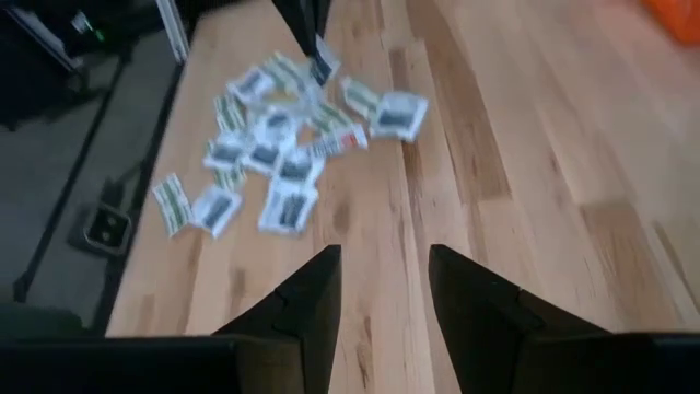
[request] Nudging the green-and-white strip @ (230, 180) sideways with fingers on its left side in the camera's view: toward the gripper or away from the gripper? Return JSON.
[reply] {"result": "toward the gripper"}
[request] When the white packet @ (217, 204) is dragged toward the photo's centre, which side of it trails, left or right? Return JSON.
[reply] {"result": "left"}
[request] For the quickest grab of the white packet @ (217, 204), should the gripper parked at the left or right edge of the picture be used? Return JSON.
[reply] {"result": "left"}
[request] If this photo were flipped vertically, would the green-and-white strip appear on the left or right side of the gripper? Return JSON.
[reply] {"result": "left"}
